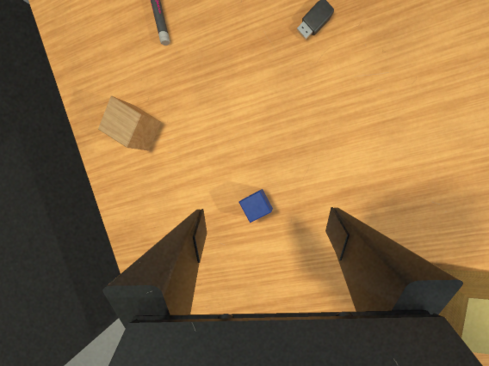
Query: so is the point at (415, 25) left of the tool tip or what
Result: Nope
Query: Find the distance between the plug and the camera.
Result: 22.1cm
Query: Robot, how far are your fingertips from the block at (128, 125)?
Result: 20.8cm
